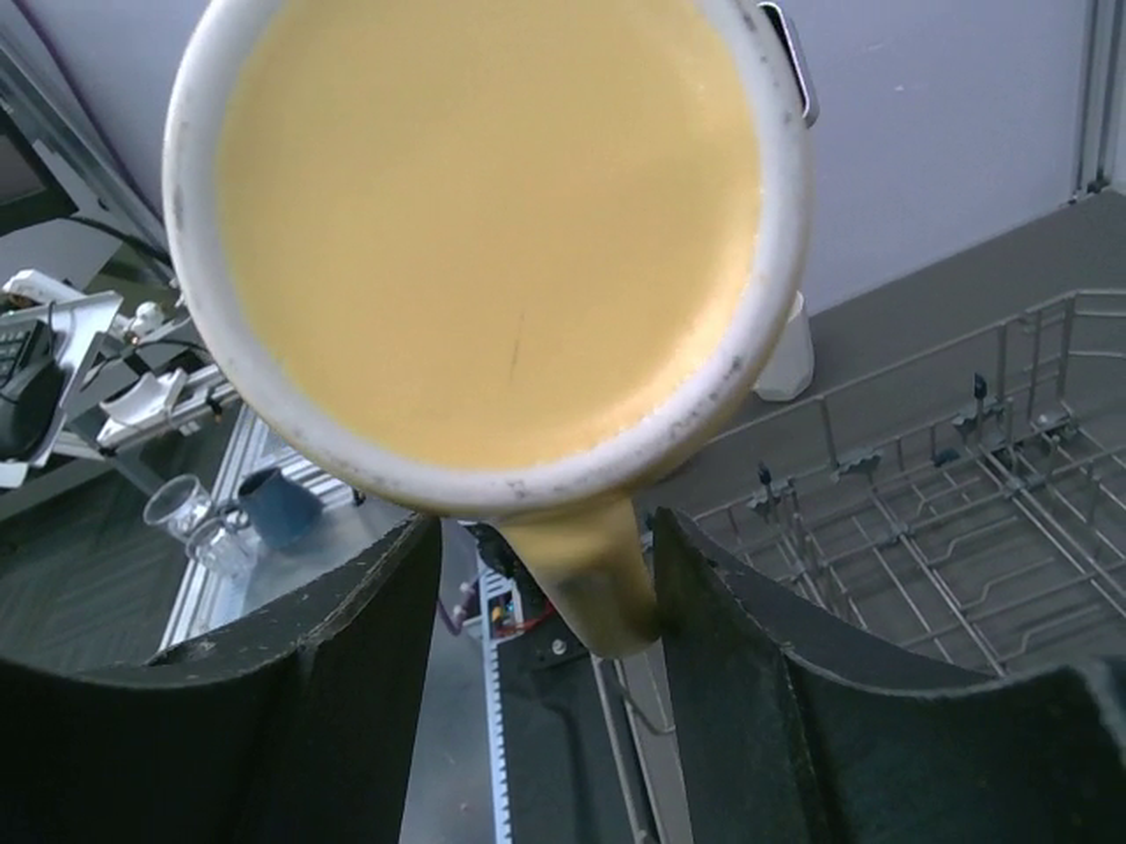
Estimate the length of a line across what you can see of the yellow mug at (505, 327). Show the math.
True span ≈ 7.0 cm
Opposite edges: (199, 327), (780, 327)
Span in pixels = 780 - 199 = 581 px
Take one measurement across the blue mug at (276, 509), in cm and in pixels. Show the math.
True span ≈ 10.8 cm
Opposite edges: (242, 484), (306, 532)
Span in pixels = √((306 - 242)² + (532 - 484)²) = 80 px
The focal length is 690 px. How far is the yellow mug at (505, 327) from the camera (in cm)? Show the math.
Distance = focal length · true span / span in pixels = 690 · 7.0 / 581 = 8.3 cm
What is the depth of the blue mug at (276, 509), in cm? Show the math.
Distance = focal length · true span / span in pixels = 690 · 10.8 / 80 = 93.2 cm
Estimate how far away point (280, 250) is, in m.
0.084
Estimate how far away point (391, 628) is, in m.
0.101
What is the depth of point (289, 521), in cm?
93.7
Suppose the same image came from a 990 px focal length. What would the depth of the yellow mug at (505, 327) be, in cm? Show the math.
Distance = focal length · true span / span in pixels = 990 · 7.0 / 581 = 11.9 cm
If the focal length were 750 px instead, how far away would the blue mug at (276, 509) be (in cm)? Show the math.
Distance = focal length · true span / span in pixels = 750 · 10.8 / 80 = 101.3 cm
